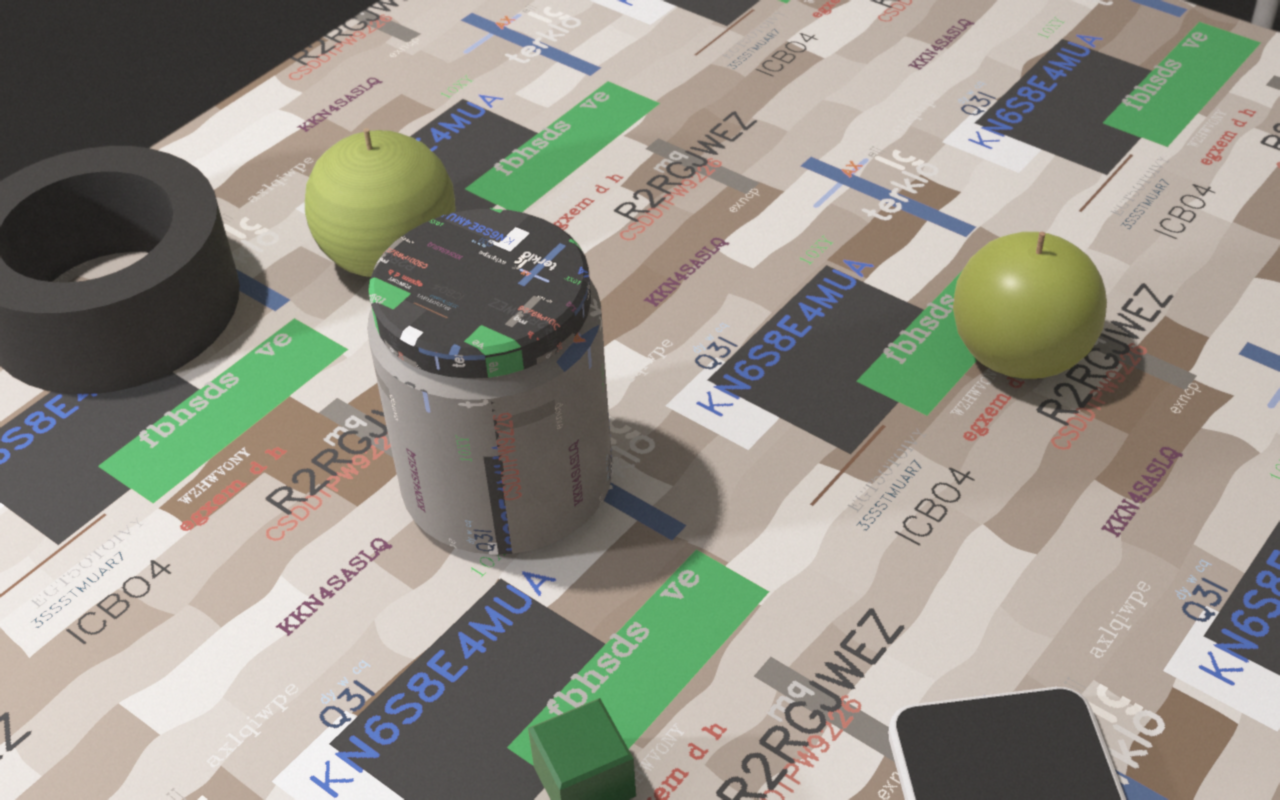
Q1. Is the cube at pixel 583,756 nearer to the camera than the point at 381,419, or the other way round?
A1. The cube at pixel 583,756.

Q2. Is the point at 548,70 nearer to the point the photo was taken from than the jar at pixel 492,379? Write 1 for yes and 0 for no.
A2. 0

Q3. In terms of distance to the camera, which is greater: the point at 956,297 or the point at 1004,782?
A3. The point at 956,297.

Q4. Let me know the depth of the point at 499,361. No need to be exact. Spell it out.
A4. Fifty-seven centimetres.

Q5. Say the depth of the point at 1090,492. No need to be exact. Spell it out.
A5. Sixty-five centimetres.

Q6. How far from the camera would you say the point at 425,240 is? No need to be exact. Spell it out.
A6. Sixty centimetres.

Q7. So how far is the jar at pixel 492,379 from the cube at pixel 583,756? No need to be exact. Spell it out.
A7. Thirteen centimetres.

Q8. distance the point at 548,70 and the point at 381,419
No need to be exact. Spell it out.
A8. Twenty-six centimetres.

